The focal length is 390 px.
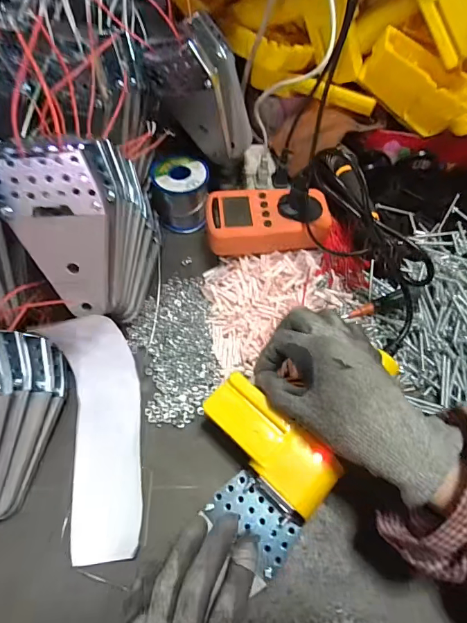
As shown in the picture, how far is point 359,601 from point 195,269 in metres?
0.337

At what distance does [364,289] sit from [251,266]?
0.123m

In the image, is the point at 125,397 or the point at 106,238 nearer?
the point at 106,238

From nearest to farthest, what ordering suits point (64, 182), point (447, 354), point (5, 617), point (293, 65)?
point (64, 182) → point (5, 617) → point (447, 354) → point (293, 65)

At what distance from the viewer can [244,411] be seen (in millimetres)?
311

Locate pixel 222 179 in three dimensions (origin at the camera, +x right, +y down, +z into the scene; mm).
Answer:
(-15, -174, 518)

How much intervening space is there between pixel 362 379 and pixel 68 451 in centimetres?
25.0

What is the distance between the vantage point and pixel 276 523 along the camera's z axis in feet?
0.964

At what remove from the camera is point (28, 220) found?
0.891 ft

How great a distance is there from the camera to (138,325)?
15.98 inches

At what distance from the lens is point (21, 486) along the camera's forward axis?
31.3cm

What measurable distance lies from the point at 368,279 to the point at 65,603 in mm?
386

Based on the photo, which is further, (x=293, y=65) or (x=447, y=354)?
(x=293, y=65)

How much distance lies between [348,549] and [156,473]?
16.8 cm

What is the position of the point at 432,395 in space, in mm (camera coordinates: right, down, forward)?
(191, 81, 377)

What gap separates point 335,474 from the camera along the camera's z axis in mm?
297

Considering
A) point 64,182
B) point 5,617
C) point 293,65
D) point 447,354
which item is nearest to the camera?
point 64,182

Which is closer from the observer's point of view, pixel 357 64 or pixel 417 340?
pixel 417 340

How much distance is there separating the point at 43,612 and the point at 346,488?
0.249 metres

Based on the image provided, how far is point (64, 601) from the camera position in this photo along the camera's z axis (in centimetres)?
28.7

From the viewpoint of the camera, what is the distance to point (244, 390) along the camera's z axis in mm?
317

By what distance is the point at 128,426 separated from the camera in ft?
1.092

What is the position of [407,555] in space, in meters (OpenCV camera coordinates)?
(0.110, 0.153, 0.247)
